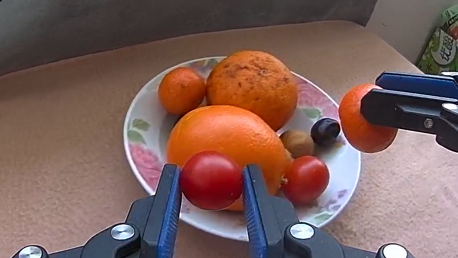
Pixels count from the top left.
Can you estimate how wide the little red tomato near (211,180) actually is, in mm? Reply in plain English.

Width-wise, the little red tomato near (211,180) comes in at 23 mm.

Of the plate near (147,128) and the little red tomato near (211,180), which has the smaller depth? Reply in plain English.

Of the plate near (147,128) and the little red tomato near (211,180), the shallower in depth is the little red tomato.

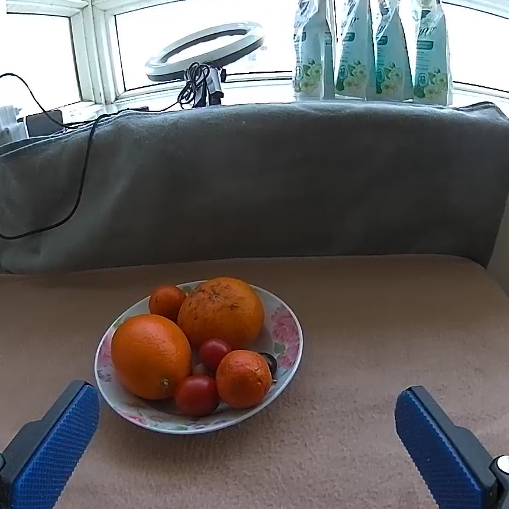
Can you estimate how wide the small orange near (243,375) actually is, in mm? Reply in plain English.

Width-wise, the small orange near (243,375) comes in at 37 mm.

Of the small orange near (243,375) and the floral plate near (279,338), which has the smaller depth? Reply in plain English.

Of the small orange near (243,375) and the floral plate near (279,338), the shallower in depth is the small orange.

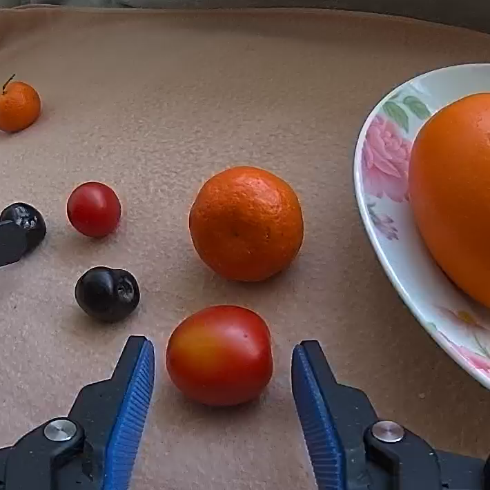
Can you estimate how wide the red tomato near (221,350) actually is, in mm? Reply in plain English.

Width-wise, the red tomato near (221,350) comes in at 31 mm.

